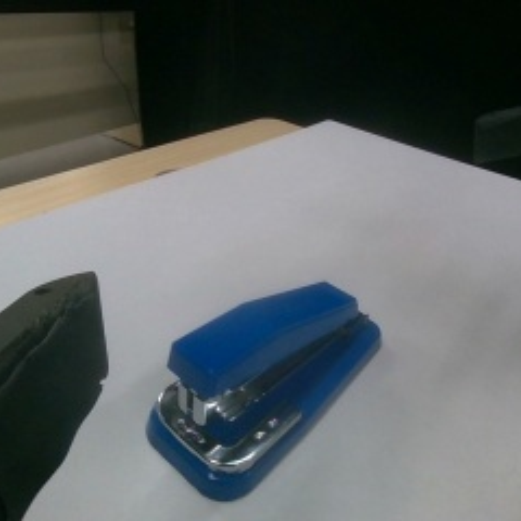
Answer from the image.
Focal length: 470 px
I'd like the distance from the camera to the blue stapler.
19.5 cm.
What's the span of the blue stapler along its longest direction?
11.3 cm.
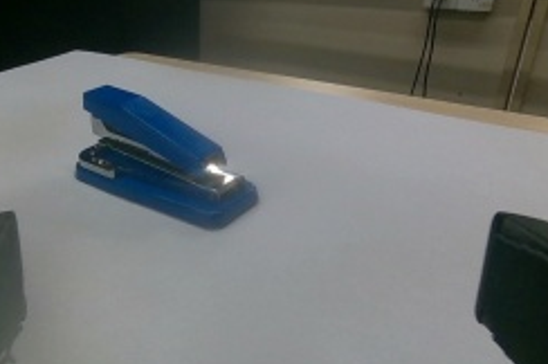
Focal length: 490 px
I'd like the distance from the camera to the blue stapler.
31.6 cm.
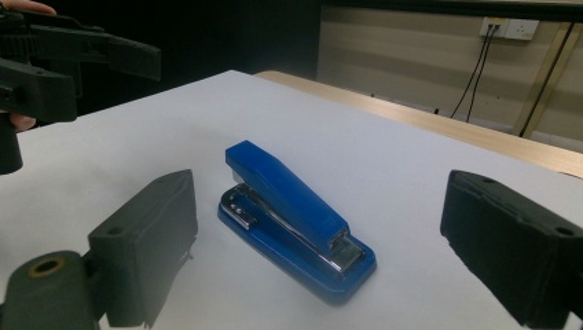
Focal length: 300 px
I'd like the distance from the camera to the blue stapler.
22.2 cm.
